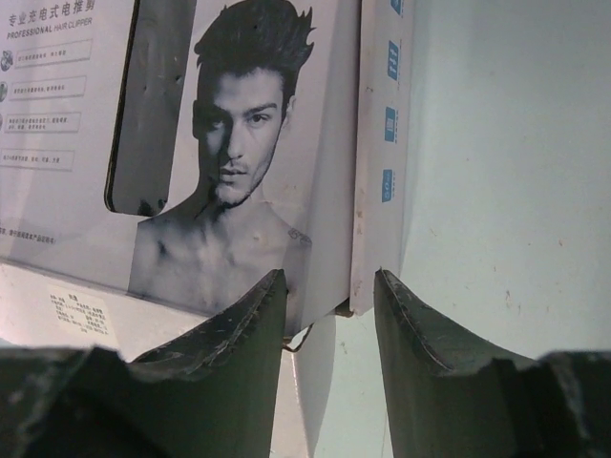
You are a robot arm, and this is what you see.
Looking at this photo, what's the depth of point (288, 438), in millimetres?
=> It's about 163 millimetres away.
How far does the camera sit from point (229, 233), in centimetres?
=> Looks like 16.6 centimetres.
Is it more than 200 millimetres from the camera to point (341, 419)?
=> Yes
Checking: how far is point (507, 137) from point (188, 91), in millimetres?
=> 152 millimetres or so.
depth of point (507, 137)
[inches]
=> About 7.7 inches.
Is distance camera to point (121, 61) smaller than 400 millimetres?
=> Yes
